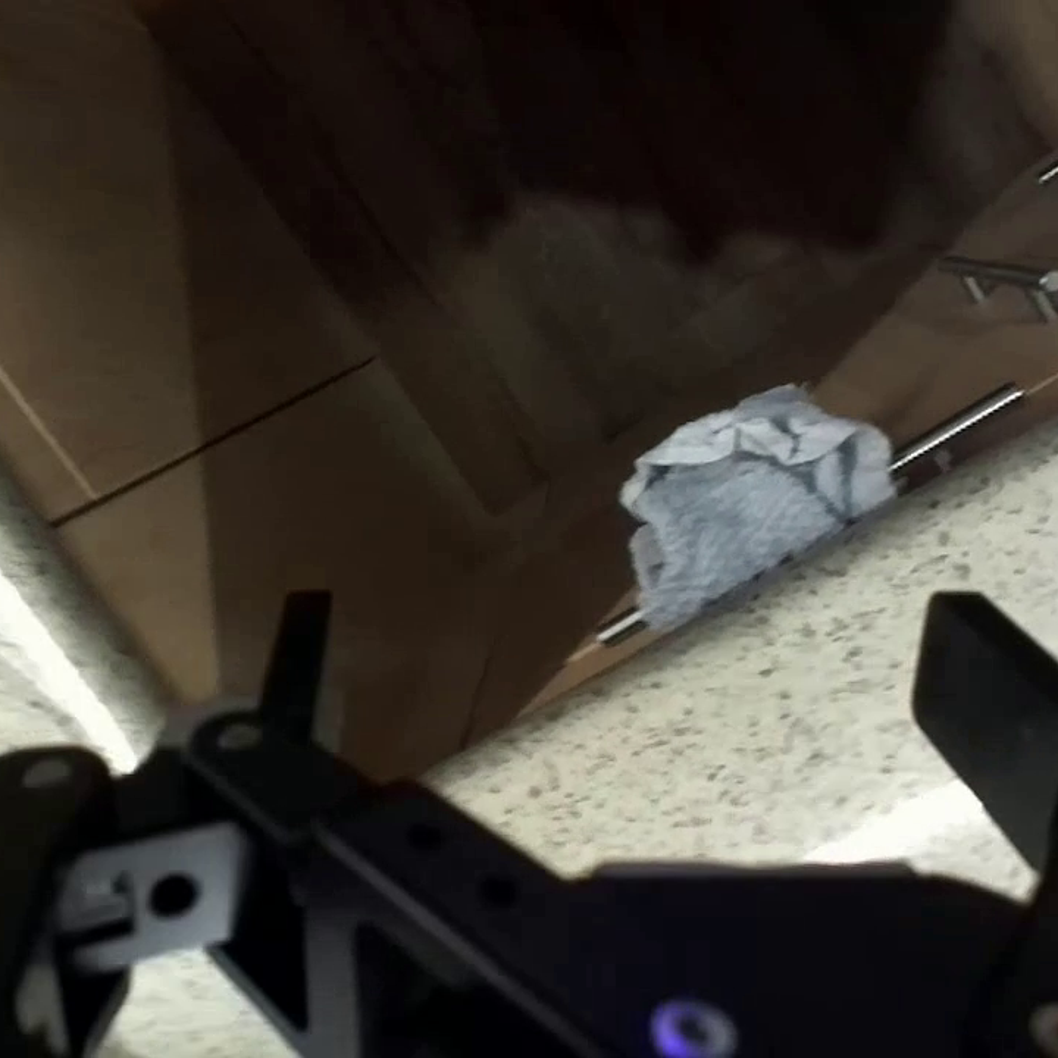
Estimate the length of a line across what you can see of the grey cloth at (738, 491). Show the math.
Physical size ≈ 12.4 cm
Edge pixels: (632, 554), (857, 421)
Size in the image = √((857 − 632)² + (554 − 421)²) = 261 px
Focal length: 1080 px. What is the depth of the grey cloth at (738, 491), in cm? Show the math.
Depth = focal length × physical size / size in the image = 1080 × 12.4 / 261 = 51.3 cm
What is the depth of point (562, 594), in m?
0.722
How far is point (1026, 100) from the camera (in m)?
1.081
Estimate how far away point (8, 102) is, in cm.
73.4
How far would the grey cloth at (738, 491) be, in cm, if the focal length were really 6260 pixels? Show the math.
Depth = focal length × physical size / size in the image = 6260 × 12.4 / 261 = 297.4 cm
